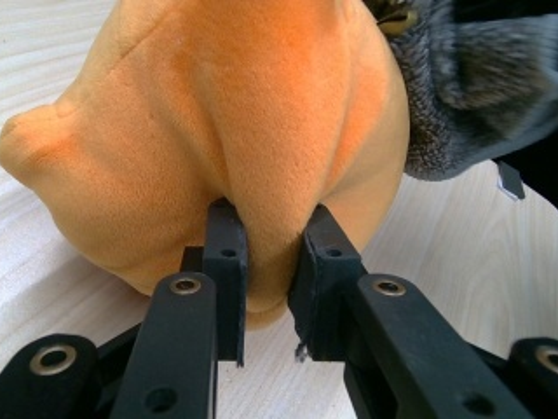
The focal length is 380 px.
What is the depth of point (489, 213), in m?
0.302
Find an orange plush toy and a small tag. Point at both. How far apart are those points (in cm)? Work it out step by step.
Orange plush toy: at (232, 100), depth ≈ 7.9 cm
Small tag: at (510, 178), depth ≈ 35.5 cm
Gap across the image ≈ 26.2 cm
Depth gap = 35.5 - 7.9 = 27.6 cm
Straight-line distance = sqrt(gap across the image^2 + depth gap^2) = sqrt(26.2^2 + 27.6^2) = 38.1 cm
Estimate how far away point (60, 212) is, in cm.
10.1
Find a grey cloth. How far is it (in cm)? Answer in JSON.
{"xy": [487, 70], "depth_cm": 12.6}
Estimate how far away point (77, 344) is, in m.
0.061
